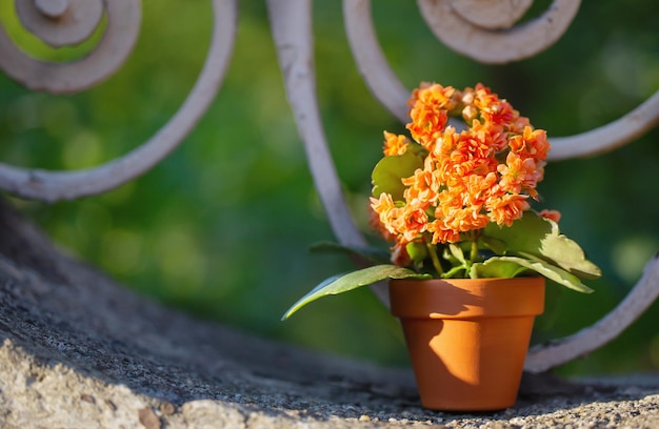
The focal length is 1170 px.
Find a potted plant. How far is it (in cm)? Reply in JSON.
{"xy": [463, 244], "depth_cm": 75.3}
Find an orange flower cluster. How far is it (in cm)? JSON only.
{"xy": [461, 167], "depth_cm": 69.3}
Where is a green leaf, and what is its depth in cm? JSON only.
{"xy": [353, 283], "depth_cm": 69.7}
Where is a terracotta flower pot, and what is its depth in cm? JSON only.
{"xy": [467, 338], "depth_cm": 72.1}
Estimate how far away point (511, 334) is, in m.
0.729
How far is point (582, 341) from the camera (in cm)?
78.1
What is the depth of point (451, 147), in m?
0.704
